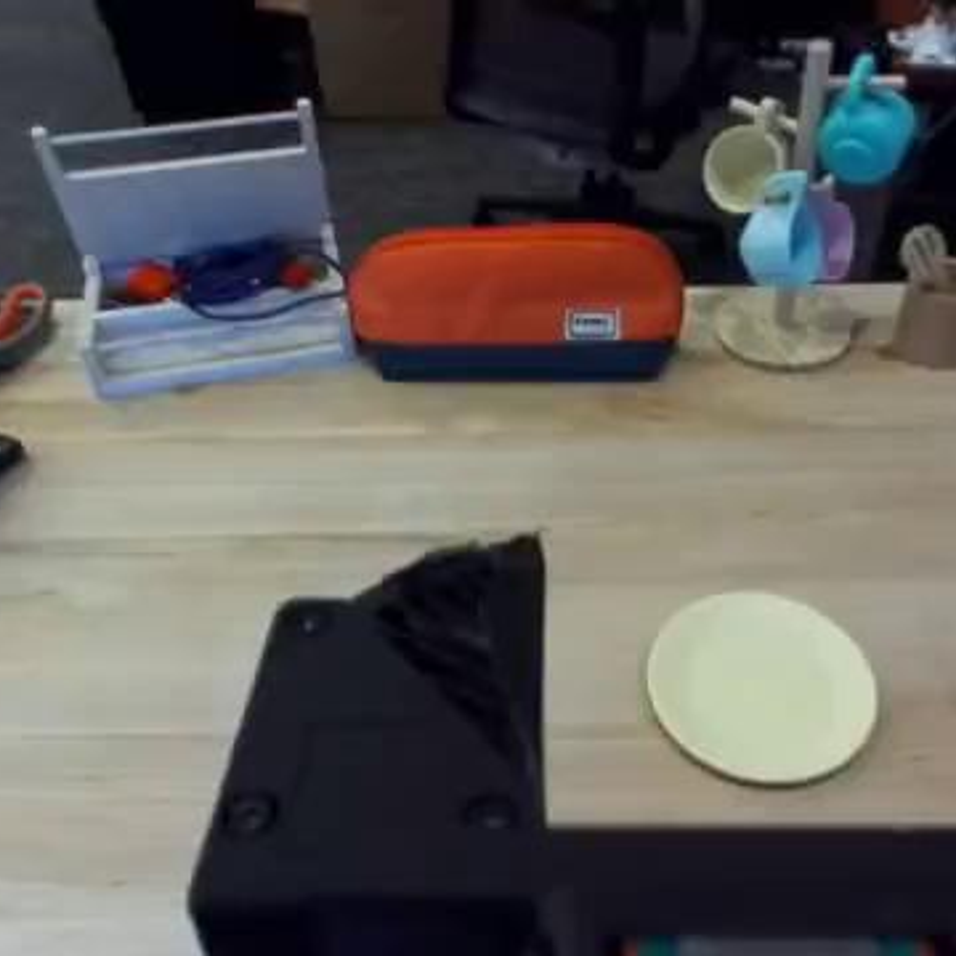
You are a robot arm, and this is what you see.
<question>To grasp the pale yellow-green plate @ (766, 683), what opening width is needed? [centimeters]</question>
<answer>Approx. 11.7 centimeters</answer>
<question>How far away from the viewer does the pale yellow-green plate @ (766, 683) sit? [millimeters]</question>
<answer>Approx. 495 millimeters</answer>
